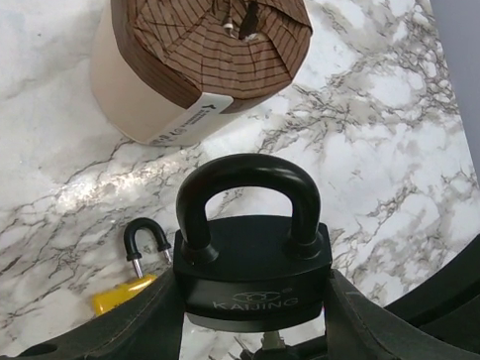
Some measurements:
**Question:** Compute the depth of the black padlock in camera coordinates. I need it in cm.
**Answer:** 12.8 cm

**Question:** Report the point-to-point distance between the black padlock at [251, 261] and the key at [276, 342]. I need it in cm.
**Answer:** 7.1 cm

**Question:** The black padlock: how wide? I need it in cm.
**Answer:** 5.4 cm

